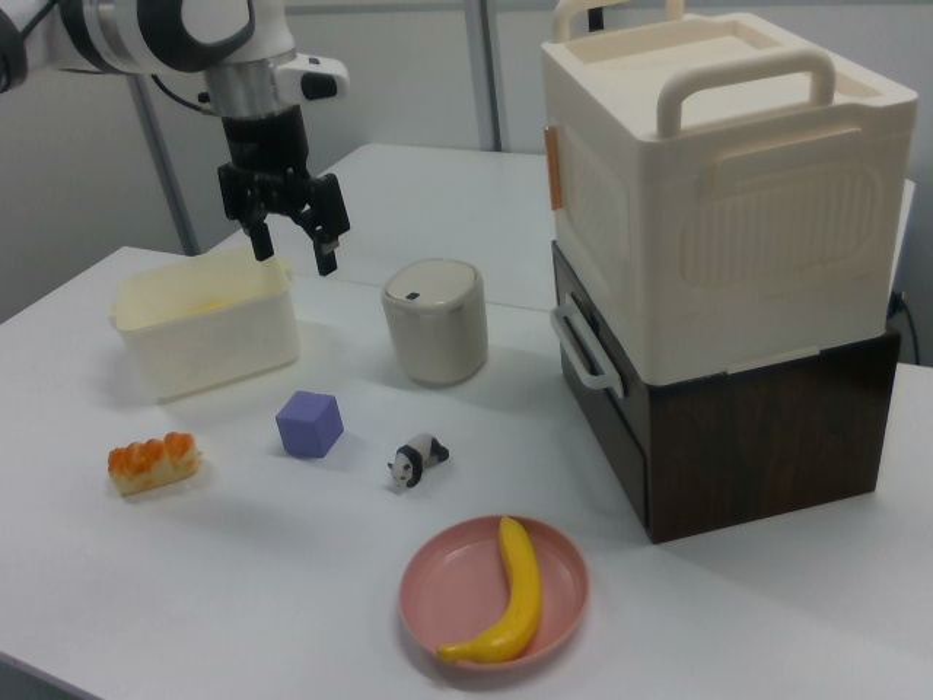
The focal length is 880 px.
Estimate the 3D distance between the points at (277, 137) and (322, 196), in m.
0.067
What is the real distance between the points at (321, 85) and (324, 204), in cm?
10.9
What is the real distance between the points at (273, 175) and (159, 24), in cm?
20.4
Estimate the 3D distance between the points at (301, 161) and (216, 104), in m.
0.092
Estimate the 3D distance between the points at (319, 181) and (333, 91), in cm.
8.4
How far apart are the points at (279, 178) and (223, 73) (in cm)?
11.3
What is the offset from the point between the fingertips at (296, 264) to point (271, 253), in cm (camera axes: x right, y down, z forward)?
-3.2, -1.5, 2.7
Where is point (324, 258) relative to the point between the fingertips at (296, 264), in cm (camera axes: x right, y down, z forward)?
3.6, -0.2, -4.0
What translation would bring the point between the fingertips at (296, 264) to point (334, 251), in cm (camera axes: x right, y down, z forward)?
4.6, -0.9, -3.9
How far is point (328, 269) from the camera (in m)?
0.892
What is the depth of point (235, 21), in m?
0.728
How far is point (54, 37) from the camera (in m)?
0.730
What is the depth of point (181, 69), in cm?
71.8
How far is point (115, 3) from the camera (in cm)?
68.6
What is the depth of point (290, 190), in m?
0.860
